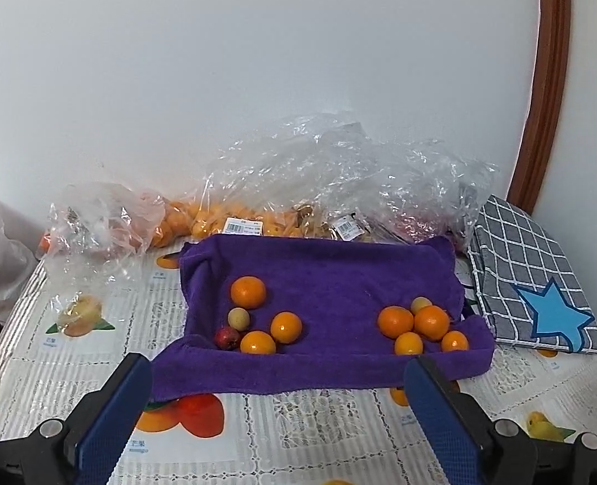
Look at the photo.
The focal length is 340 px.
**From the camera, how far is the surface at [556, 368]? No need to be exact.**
It's 0.33 meters away.

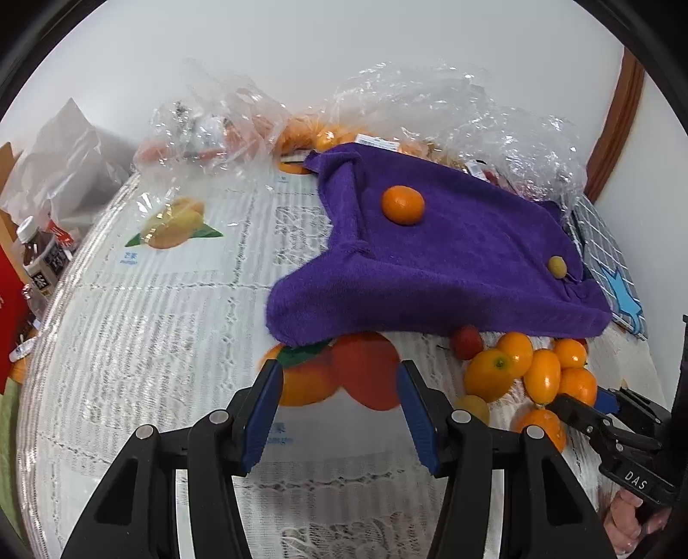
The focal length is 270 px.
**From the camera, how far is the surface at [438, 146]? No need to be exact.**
It's 0.33 meters away.

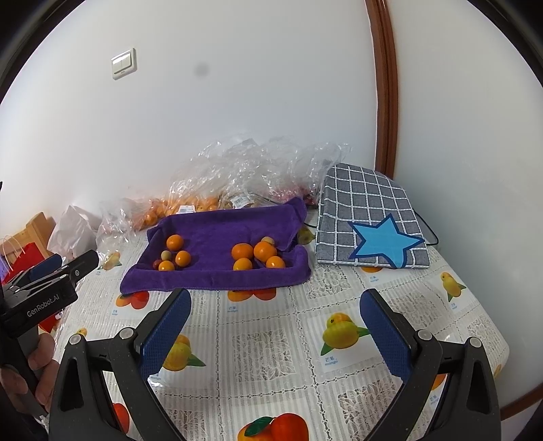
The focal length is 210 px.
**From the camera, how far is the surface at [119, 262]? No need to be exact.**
It's 0.42 meters away.

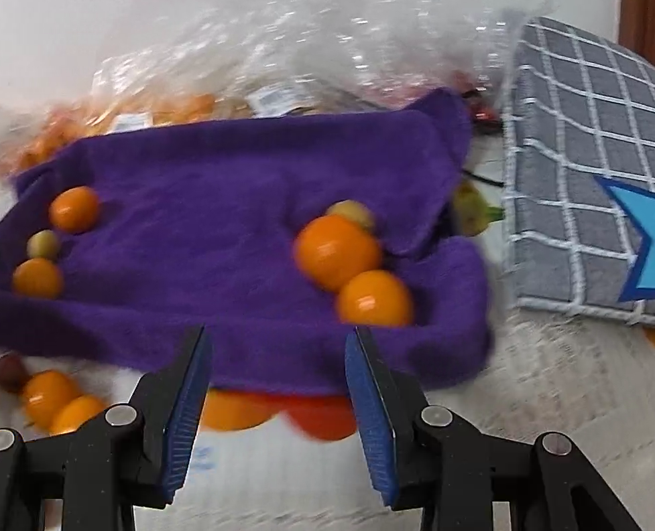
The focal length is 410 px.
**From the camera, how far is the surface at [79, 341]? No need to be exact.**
It's 0.19 meters away.

